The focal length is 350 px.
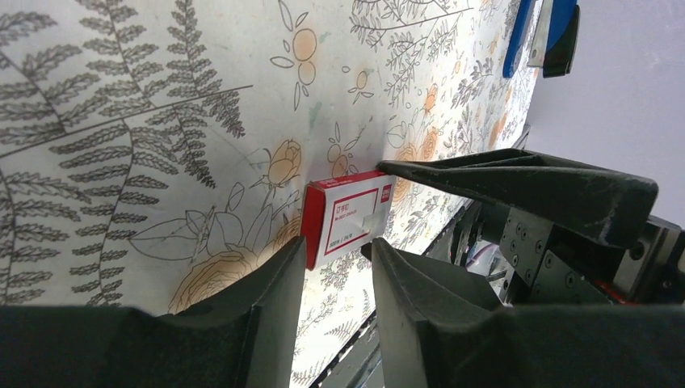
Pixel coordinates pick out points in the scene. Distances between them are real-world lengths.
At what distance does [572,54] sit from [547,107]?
344 mm

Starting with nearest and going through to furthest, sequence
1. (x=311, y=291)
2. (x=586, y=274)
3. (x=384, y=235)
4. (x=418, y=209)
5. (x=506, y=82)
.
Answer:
(x=586, y=274), (x=311, y=291), (x=384, y=235), (x=418, y=209), (x=506, y=82)

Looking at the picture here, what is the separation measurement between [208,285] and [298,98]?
7.5cm

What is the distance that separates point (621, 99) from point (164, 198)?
727 mm

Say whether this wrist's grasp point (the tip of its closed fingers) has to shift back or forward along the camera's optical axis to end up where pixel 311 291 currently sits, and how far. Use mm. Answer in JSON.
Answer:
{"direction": "forward", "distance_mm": 33}

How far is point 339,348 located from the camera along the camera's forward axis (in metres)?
0.24

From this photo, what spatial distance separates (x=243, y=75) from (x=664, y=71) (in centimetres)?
69.8

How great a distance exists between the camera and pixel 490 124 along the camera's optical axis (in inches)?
15.95

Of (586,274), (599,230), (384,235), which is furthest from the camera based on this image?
(384,235)

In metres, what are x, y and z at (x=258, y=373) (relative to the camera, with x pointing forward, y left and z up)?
(0.069, 0.017, -0.035)

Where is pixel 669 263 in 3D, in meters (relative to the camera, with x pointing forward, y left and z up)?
(0.110, -0.104, -0.021)

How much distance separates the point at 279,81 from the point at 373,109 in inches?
2.71

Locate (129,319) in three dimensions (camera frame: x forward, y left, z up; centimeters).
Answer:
(3.3, 2.1, -1.2)

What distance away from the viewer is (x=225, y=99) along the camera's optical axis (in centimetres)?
10.5

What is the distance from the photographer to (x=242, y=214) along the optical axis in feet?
0.41

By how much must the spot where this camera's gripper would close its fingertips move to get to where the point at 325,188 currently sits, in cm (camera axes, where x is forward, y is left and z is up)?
(0.2, 0.6, 2.3)

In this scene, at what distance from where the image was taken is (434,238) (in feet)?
1.15

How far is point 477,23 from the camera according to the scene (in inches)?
10.48

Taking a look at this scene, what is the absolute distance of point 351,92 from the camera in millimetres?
158

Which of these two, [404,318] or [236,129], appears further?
[236,129]

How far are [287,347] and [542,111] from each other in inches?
28.07

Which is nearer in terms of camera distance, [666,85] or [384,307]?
[384,307]

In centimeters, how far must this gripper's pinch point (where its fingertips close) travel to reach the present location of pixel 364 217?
3.9

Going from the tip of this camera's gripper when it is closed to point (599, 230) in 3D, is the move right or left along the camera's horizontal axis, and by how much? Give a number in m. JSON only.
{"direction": "right", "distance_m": 0.081}

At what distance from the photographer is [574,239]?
150 millimetres

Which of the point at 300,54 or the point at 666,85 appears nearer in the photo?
the point at 300,54

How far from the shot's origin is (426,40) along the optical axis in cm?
20.3
